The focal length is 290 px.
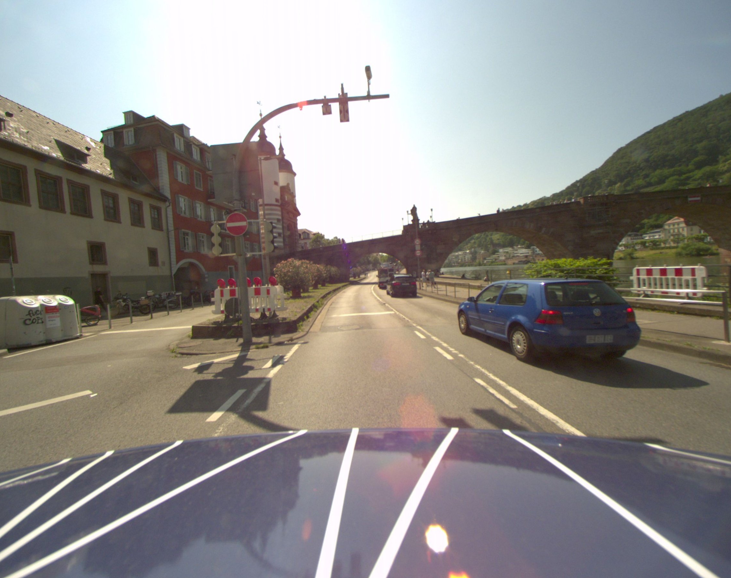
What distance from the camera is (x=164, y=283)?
1068 inches

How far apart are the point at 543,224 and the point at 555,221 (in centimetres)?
198

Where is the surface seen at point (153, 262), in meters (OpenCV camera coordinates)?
(-19.28, -2.36, 26.00)

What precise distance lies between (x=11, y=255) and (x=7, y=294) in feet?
7.13

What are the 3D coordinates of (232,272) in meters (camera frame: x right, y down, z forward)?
(-18.21, -2.32, 39.42)

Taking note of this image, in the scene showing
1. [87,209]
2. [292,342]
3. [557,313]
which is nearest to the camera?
[557,313]

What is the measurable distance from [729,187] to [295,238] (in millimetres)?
71206

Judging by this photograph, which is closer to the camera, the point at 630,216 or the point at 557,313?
the point at 557,313

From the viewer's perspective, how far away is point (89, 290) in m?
19.6

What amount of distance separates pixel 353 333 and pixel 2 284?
19.6m

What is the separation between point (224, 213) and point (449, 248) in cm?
3549

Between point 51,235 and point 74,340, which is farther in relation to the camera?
point 51,235

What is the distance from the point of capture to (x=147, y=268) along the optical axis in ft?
82.2

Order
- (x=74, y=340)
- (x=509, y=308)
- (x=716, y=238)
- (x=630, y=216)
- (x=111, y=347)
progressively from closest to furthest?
(x=509, y=308) → (x=111, y=347) → (x=74, y=340) → (x=630, y=216) → (x=716, y=238)

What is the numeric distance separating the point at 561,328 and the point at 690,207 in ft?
226

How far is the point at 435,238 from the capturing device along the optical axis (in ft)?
166

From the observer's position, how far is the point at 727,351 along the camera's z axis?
537cm

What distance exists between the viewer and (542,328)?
462 cm

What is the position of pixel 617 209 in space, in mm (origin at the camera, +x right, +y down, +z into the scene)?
(39937, -12631, 47735)

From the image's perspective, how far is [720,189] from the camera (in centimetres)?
4633

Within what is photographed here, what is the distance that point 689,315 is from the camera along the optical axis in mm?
7876

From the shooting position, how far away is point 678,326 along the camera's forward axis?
7653mm

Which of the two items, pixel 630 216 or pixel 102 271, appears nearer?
pixel 102 271
